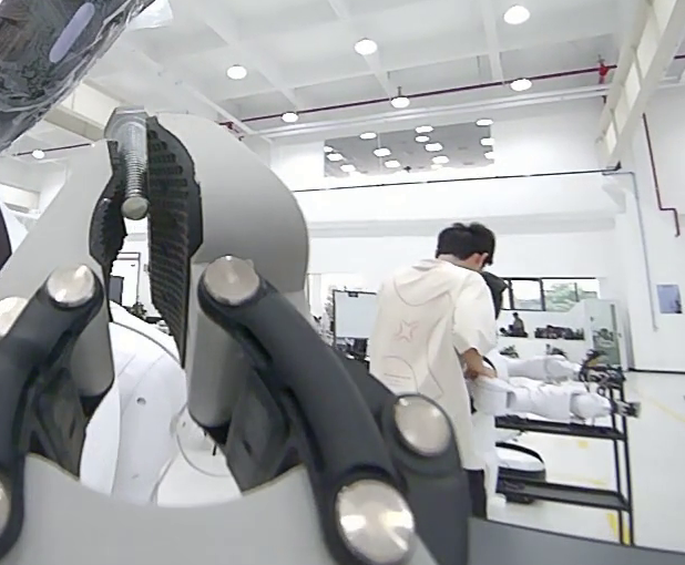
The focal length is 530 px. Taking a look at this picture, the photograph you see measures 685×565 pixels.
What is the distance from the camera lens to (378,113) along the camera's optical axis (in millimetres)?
6345

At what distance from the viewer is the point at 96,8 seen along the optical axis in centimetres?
21.8

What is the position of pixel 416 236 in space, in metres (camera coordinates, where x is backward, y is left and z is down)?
(-6.125, -0.712, -0.457)

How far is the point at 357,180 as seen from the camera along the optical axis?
6.345 meters

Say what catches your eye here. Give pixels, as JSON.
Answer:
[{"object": "silver threaded bolt", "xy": [129, 142]}]

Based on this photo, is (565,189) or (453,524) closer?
(453,524)

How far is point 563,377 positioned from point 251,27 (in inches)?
165.22

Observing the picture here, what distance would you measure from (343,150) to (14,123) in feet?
20.796

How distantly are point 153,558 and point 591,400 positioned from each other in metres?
1.867

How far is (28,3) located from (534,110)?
6.559 metres

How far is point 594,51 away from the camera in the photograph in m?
5.689

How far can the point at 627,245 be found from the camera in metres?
5.500

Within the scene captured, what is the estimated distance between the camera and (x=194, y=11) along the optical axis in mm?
4457

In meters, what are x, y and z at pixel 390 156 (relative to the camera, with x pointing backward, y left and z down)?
(-6.352, -0.511, -1.383)

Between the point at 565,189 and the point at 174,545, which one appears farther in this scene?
the point at 565,189

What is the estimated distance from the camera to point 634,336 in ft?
17.316

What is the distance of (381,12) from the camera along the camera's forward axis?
4769mm
